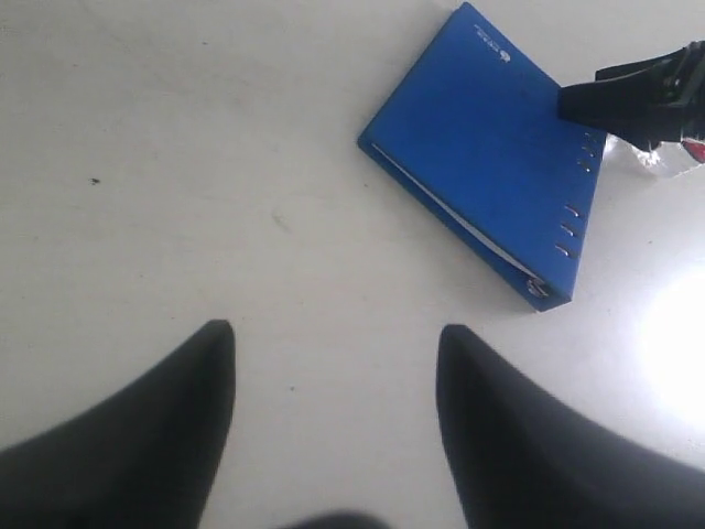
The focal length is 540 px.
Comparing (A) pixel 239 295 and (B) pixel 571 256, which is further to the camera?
(B) pixel 571 256

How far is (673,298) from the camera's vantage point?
0.402 m

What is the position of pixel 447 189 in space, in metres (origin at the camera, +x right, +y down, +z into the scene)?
(0.053, -0.028, 0.294)

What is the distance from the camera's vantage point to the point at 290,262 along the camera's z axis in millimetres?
244

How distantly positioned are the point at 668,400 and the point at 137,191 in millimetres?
336

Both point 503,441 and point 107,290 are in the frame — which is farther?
point 107,290

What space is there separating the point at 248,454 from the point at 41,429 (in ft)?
0.225

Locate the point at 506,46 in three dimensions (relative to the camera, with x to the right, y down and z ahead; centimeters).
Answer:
(11.3, -14.0, 39.5)

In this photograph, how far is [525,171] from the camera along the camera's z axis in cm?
33.6

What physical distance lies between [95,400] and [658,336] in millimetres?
349

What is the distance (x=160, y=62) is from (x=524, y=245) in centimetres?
21.1

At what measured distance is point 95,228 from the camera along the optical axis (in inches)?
8.16

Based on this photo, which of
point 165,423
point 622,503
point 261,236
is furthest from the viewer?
point 261,236

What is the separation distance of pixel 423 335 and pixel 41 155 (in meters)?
0.182

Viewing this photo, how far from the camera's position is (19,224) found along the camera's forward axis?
0.638 feet

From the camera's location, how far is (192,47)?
0.269 metres

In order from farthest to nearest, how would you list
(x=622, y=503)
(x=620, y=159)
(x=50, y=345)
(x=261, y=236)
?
(x=620, y=159) > (x=261, y=236) > (x=50, y=345) > (x=622, y=503)

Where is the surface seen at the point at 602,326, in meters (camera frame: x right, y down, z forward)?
(0.159, 0.055, 0.344)

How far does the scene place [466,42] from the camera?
0.371 metres

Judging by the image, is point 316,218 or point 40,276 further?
point 316,218

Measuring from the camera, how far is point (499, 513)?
0.085 m

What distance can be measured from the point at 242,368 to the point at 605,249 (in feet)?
0.930

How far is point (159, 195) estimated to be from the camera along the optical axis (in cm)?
22.6
